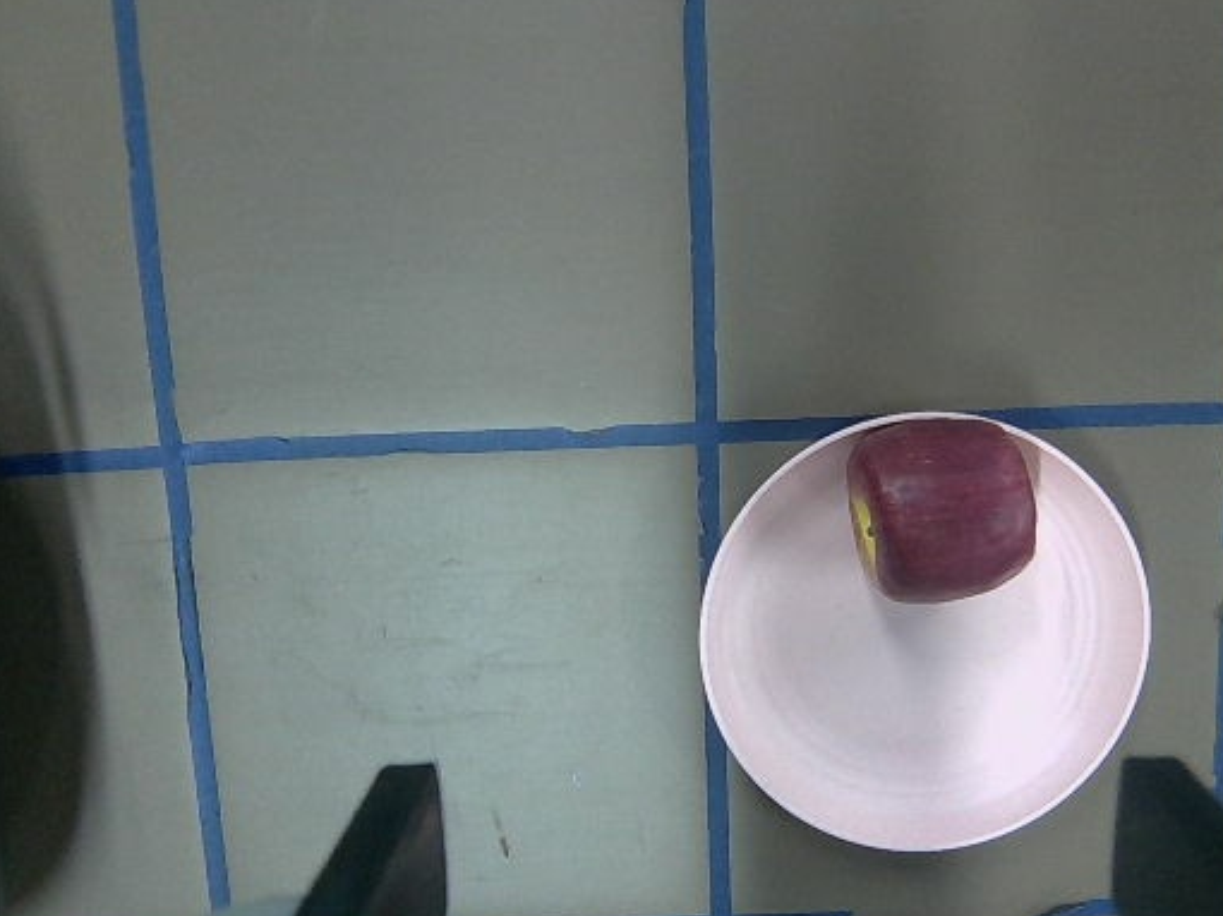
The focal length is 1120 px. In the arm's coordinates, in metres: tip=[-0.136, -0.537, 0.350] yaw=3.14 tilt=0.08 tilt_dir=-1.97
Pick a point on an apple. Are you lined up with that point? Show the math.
Apple: at (941, 487)
Where the gripper would land: (716, 499)
Error right in the image: about 0.084 m
Error up in the image: about 0.012 m
Image right, in the arm's axes = (cos(yaw), sin(yaw)) = (cos(3.14), sin(3.14)) = (-1.000, 0.002)
Image up, in the arm's axes = (-sin(yaw), cos(yaw)) = (-0.002, -1.000)
Move = error right * image right + error up * image up = 0.084 * (-1.000, 0.002) + 0.012 * (-0.002, -1.000) = (-0.084, -0.012) m
New position = tip + move = (-0.136, -0.537) + (-0.084, -0.012) = (-0.220, -0.549) m
Distance to move = sqrt((-0.084)^2 + (-0.012)^2) = 0.085 m
Lined up (within 0.02 m)? 0.085 >= 0.02, so no
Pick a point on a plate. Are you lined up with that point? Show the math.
Plate: at (898, 725)
Where the gripper would land: (716, 499)
Error right in the image: about 0.083 m
Error up in the image: about -0.108 m
Image right, in the arm's axes = (cos(yaw), sin(yaw)) = (cos(3.14), sin(3.14)) = (-1.000, 0.002)
Image up, in the arm's axes = (-sin(yaw), cos(yaw)) = (-0.002, -1.000)
Move = error right * image right + error up * image up = 0.083 * (-1.000, 0.002) + (-0.108) * (-0.002, -1.000) = (-0.083, 0.108) m
New position = tip + move = (-0.136, -0.537) + (-0.083, 0.108) = (-0.219, -0.429) m
Distance to move = sqrt((-0.083)^2 + 0.108^2) = 0.136 m
Lined up (within 0.02 m)? 0.136 >= 0.02, so no
